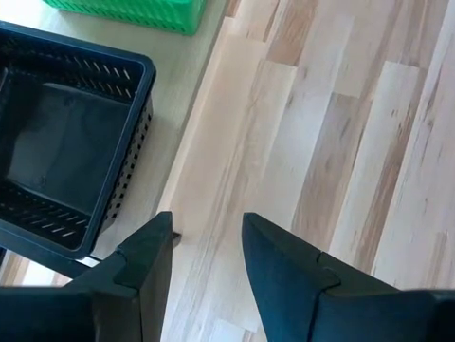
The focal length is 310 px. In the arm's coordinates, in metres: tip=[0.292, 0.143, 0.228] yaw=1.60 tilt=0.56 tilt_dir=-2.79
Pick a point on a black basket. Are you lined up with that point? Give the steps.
Black basket: pixel (15, 133)
Spot straight below the gripper: (238, 229)
Error right in the image ≈ -0.161 m
Error up in the image ≈ 0.073 m
Image right, in the arm's axes = (cos(yaw), sin(yaw)) = (cos(1.60), sin(1.60)) = (-0.029, 1.000)
Image up, in the arm's axes = (-sin(yaw), cos(yaw)) = (-1.000, -0.029)
Move = error right × image right + error up × image up = -0.161 × (-0.029, 1.000) + 0.073 × (-1.000, -0.029) = (-0.068, -0.163) m
Target = tip + move = (0.292, 0.143) + (-0.068, -0.163) = (0.224, -0.020) m
Distance to move = √((-0.068)² + (-0.163)²) = 0.177 m
Lined up (within 0.02 m)? 0.177 ≥ 0.02, so no
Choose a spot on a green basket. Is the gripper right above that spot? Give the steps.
Green basket: pixel (165, 14)
Spot straight below the gripper: (238, 229)
Error right in the image ≈ -0.037 m
Error up in the image ≈ 0.139 m
Image right, in the arm's axes = (cos(yaw), sin(yaw)) = (cos(1.60), sin(1.60)) = (-0.029, 1.000)
Image up, in the arm's axes = (-sin(yaw), cos(yaw)) = (-1.000, -0.029)
Move = error right × image right + error up × image up = -0.037 × (-0.029, 1.000) + 0.139 × (-1.000, -0.029) = (-0.138, -0.041) m
Target = tip + move = (0.292, 0.143) + (-0.138, -0.041) = (0.154, 0.102) m
Distance to move = √((-0.138)² + (-0.041)²) = 0.144 m
Lined up (within 0.02 m)? 0.144 ≥ 0.02, so no
